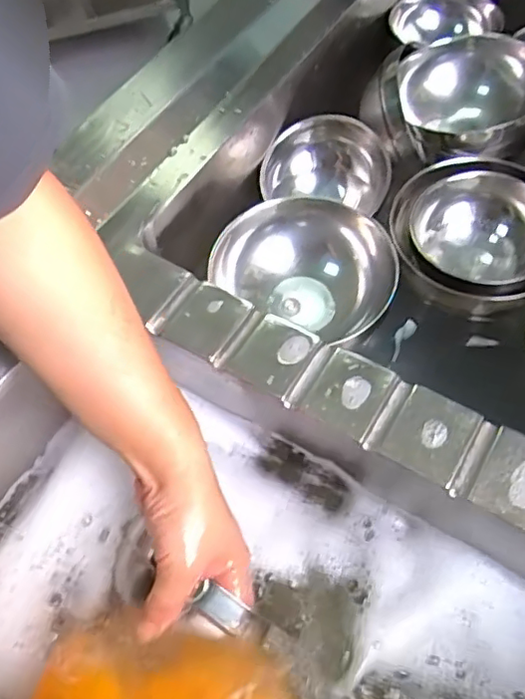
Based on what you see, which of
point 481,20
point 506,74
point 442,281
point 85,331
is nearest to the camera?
point 85,331

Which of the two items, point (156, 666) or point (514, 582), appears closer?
point (156, 666)

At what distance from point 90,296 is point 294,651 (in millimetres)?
256

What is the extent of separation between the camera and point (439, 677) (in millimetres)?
382

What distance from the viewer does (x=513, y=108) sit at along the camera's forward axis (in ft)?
1.798

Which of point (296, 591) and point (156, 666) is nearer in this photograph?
point (156, 666)

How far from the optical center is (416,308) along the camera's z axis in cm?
52.2

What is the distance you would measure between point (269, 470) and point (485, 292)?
222mm

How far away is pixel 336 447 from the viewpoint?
0.422 meters

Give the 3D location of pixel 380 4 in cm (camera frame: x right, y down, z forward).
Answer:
(13.3, -39.0, 68.5)

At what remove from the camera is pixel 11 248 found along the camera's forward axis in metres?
0.312

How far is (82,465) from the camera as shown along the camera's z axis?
462mm

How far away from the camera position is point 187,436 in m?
0.364

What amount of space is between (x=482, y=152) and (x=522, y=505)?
334mm

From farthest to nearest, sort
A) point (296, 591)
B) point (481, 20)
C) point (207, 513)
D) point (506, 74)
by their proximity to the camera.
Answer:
1. point (481, 20)
2. point (506, 74)
3. point (296, 591)
4. point (207, 513)

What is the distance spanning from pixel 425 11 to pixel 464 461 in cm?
55.1

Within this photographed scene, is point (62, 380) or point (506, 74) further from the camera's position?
point (506, 74)

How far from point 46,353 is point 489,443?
0.257m

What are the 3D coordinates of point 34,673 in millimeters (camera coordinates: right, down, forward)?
(-151, 215, 397)

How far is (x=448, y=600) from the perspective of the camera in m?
0.393

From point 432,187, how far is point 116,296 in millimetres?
307

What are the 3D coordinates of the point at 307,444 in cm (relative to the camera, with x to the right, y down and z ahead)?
(3.3, 6.9, 43.6)

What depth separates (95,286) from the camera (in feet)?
1.095
